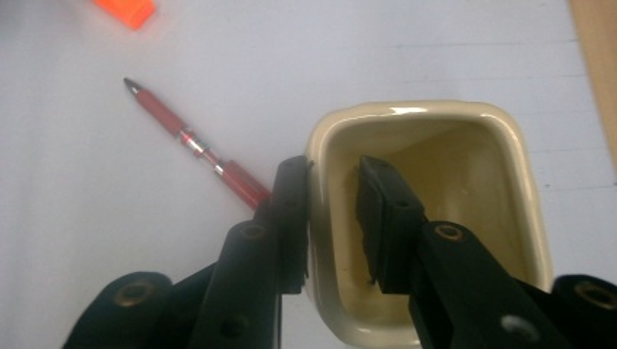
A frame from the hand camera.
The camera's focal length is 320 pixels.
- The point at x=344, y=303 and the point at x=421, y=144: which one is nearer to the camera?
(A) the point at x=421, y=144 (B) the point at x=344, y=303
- B
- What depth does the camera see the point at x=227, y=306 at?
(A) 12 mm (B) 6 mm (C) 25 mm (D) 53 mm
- D
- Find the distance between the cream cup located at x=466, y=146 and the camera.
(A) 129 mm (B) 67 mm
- A
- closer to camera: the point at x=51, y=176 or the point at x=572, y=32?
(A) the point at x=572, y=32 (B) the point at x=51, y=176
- B
